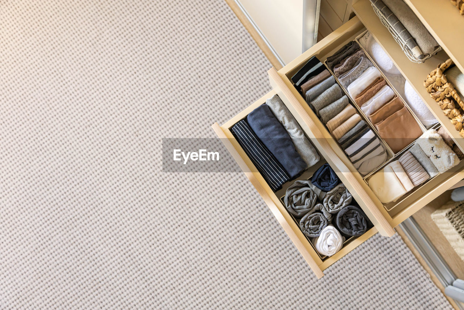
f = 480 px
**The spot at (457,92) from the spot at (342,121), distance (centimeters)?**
37.1 cm

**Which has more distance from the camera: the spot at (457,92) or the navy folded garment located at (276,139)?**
the navy folded garment located at (276,139)

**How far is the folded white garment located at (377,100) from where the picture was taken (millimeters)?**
1543 mm

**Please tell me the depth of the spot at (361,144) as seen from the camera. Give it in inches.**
61.2 in

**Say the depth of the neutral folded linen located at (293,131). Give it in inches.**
65.2 in

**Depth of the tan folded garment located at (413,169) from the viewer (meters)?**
1.519 m

